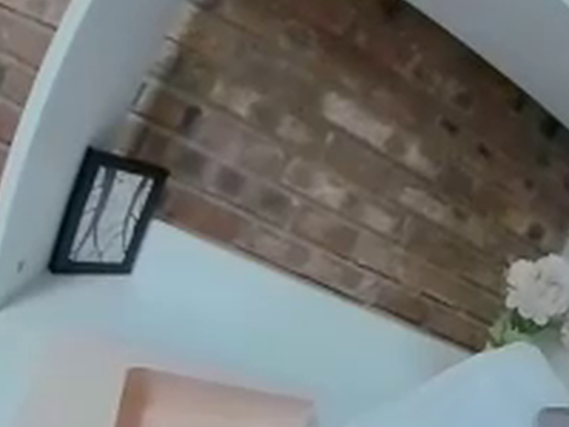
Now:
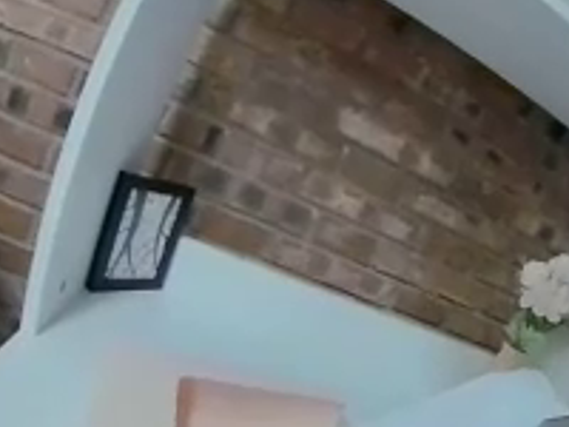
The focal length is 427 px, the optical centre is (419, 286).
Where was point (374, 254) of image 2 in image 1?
[355, 247]
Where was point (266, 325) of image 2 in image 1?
[238, 317]
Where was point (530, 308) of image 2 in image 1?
[516, 309]
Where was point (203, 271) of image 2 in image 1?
[174, 257]
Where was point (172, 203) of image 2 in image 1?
[143, 184]
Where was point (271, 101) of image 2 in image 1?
[254, 82]
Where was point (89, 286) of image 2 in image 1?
[52, 267]
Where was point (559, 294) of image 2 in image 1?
[547, 295]
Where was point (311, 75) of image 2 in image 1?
[297, 57]
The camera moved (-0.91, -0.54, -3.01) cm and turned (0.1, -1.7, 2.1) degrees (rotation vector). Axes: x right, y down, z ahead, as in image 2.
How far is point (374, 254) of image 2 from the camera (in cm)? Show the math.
Same point in image 1: (355, 247)
Lens distortion: small
Corrected for the turn = (355, 247) rotated by (-0.1, 1.7, -2.1) degrees = (367, 250)
Parallax in x = 367 − 374 = -7 px, too small to triangulate
Depth by eye ≈ 73.8 cm
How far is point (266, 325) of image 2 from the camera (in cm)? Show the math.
Same point in image 1: (238, 317)
Lens distortion: too large to triangulate
Depth by eye ≈ 63.2 cm
